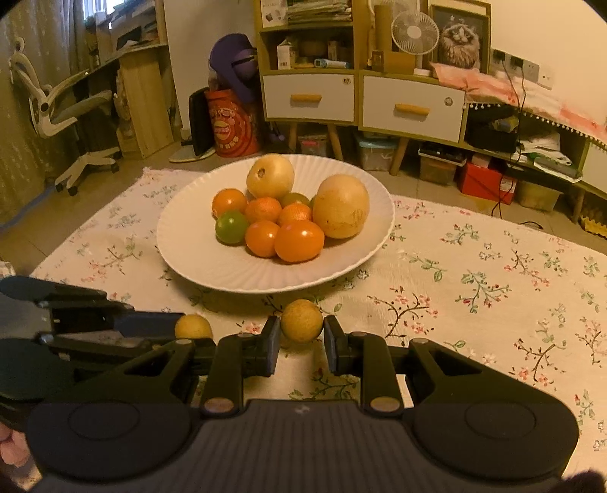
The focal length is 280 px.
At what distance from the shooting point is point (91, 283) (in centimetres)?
23.3

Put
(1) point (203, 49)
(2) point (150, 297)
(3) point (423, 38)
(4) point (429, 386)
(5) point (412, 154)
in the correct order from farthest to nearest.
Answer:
(1) point (203, 49), (5) point (412, 154), (3) point (423, 38), (2) point (150, 297), (4) point (429, 386)

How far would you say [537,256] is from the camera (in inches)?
8.82

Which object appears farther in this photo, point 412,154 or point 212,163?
point 212,163

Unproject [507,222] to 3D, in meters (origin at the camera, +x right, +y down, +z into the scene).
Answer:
(0.248, -0.042, 0.273)

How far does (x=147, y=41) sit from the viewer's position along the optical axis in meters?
1.099

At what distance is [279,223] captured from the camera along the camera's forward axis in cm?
23.8

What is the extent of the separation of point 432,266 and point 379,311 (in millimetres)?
70

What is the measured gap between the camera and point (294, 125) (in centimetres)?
107.0

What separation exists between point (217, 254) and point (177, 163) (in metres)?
1.331

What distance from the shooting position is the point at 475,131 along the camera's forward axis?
77.0 centimetres

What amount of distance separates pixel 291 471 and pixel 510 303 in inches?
9.04

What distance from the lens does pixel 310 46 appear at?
0.908 metres

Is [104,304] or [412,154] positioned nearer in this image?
[104,304]

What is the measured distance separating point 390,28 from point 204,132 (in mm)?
973

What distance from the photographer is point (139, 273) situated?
0.243 meters

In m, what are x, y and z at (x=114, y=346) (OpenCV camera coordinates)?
(-0.091, 0.043, 0.111)

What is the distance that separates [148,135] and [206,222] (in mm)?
1657

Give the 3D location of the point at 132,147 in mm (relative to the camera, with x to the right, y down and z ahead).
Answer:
(-1072, -701, 1470)

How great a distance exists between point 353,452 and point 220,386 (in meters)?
0.037

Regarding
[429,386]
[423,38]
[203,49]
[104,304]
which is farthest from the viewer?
[203,49]

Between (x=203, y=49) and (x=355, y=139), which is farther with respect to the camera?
(x=203, y=49)

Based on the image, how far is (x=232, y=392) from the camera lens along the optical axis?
6.1cm
